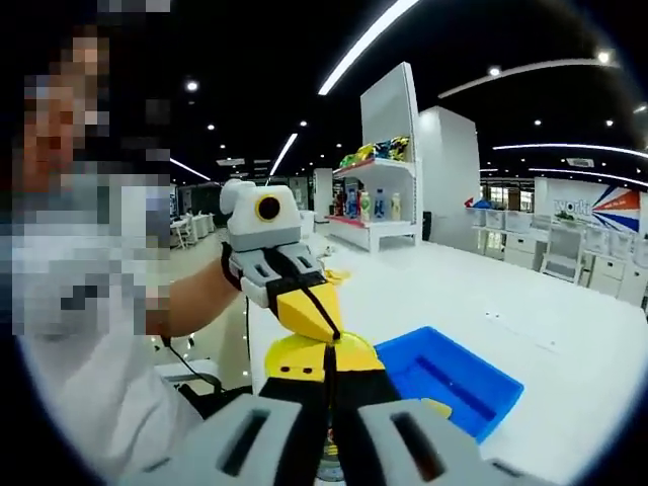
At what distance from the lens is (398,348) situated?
319mm

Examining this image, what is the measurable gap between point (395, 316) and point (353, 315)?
0.11 m

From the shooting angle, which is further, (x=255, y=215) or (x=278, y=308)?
(x=255, y=215)

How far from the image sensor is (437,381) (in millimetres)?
281

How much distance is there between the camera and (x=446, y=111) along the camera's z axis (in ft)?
8.06

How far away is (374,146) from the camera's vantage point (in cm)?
119.8

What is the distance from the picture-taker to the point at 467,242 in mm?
2535

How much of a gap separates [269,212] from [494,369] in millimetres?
363

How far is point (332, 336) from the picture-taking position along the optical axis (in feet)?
0.42

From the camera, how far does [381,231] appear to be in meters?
1.19

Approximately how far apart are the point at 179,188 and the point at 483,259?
6.94 m

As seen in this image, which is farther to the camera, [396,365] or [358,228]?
[358,228]

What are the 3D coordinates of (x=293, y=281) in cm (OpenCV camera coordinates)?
(-3.6, 3.2, 17.5)

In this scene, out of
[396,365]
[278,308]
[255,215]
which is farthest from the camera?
[396,365]

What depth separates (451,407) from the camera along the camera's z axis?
8.52 inches

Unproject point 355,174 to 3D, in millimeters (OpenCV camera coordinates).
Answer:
(150, -507, 1512)

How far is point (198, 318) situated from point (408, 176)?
51.35 inches

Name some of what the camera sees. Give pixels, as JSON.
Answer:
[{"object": "yellow plastic chip-container lid", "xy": [279, 354]}]
